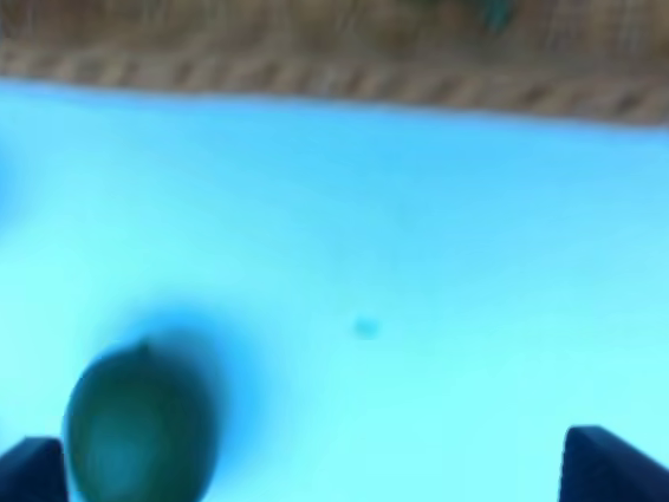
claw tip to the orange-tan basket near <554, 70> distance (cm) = 15.9
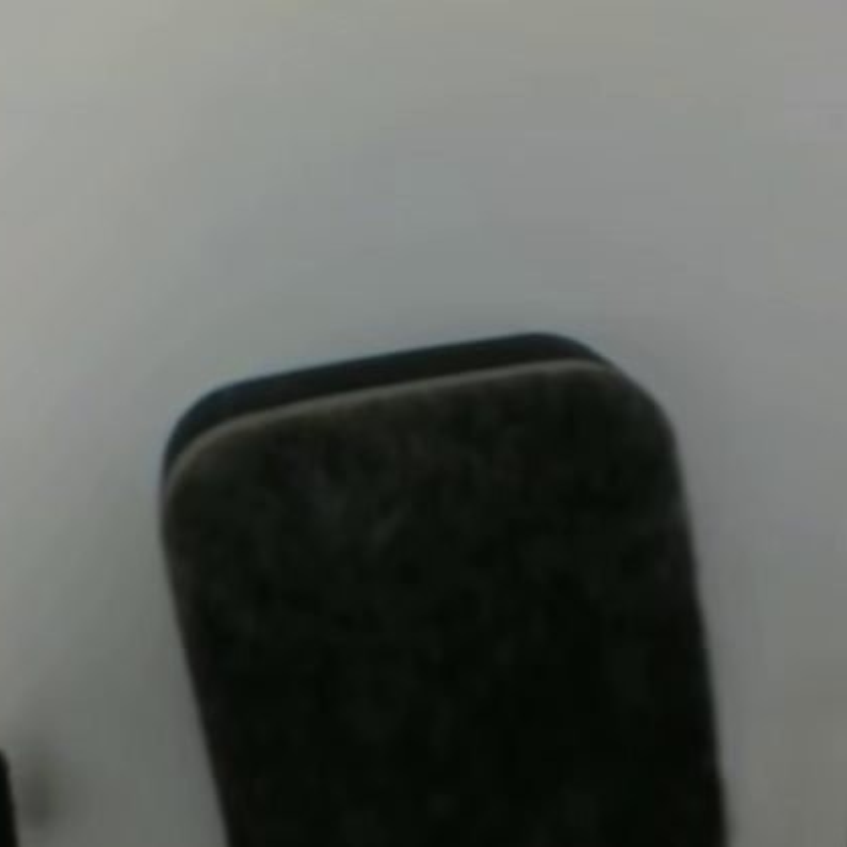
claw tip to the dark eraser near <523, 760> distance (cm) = 1.1
